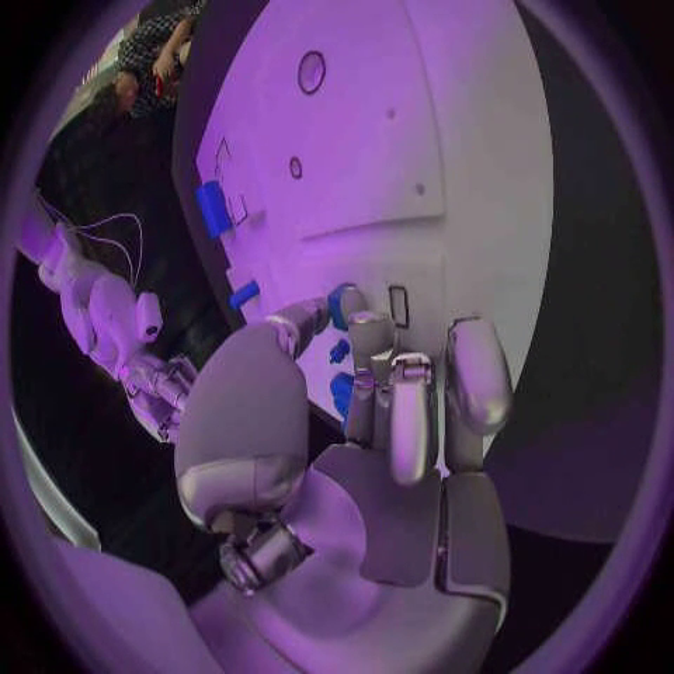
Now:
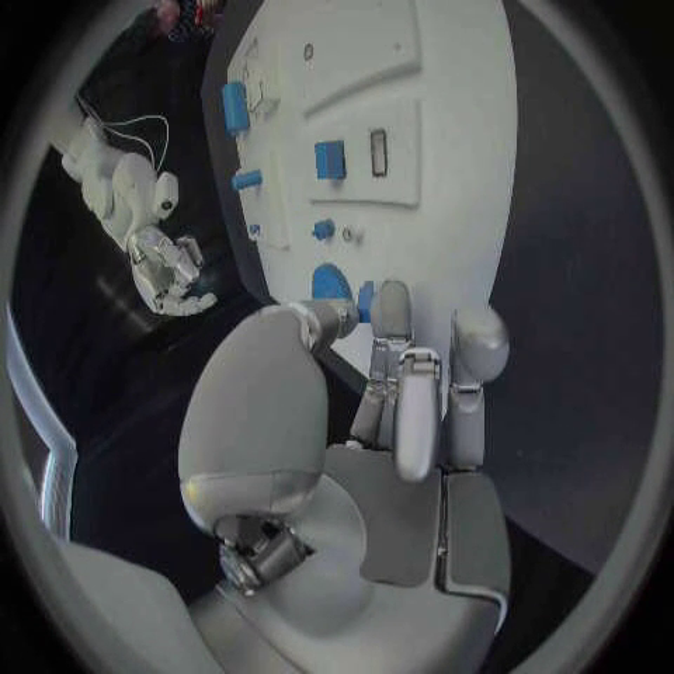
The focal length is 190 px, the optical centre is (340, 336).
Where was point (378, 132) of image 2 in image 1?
[397, 287]
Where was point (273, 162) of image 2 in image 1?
[269, 275]
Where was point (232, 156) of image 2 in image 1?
[218, 250]
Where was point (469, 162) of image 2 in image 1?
[493, 319]
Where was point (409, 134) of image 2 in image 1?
[433, 290]
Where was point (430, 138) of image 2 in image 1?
[454, 294]
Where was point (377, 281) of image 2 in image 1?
hidden
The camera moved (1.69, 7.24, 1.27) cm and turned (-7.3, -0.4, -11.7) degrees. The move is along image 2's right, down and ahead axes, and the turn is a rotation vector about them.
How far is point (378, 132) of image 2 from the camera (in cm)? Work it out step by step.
Match in image 1: (397, 287)
Lens distortion: too large to triangulate
Depth by eye ≈ 9.2 cm
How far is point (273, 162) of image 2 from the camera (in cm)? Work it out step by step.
Match in image 1: (269, 275)
Lens distortion: too large to triangulate
Depth by eye ≈ 18.6 cm
